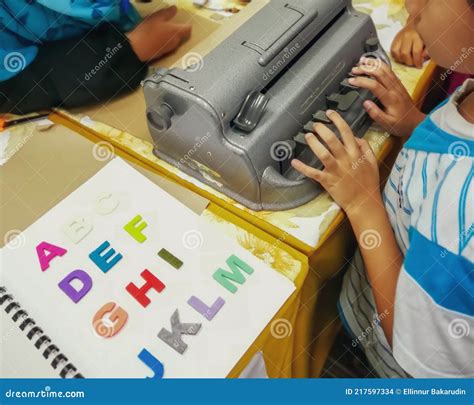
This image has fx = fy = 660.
Q: Let me know whether the colorful foam letter at pixel column 178, row 332 exceeds 0.88 in in width.
A: Yes
